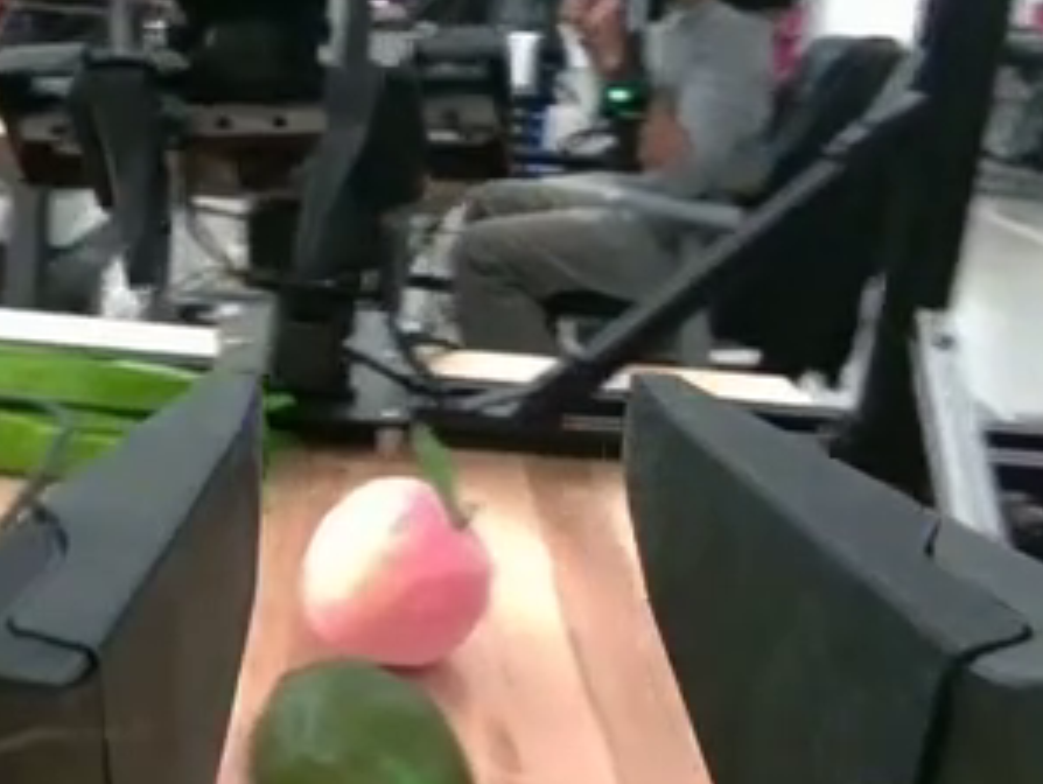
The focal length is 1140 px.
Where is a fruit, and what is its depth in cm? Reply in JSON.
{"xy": [358, 768], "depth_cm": 34.6}
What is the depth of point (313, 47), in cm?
39.0
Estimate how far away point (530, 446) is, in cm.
71.2
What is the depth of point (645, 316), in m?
0.690
